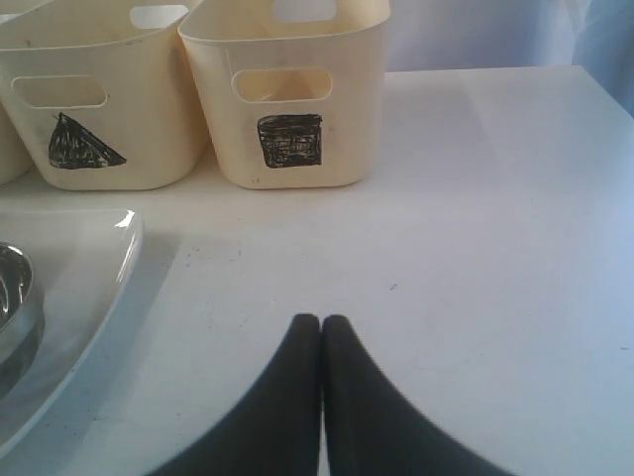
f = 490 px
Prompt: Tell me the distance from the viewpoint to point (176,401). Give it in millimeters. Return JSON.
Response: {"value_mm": 277}

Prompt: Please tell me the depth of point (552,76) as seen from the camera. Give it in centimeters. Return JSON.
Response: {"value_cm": 61.3}

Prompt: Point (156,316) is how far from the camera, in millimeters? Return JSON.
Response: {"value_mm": 331}

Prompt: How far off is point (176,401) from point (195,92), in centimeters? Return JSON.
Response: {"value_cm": 28.6}

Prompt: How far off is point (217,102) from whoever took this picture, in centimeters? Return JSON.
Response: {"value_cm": 39.4}

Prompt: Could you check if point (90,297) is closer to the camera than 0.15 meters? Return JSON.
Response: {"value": false}

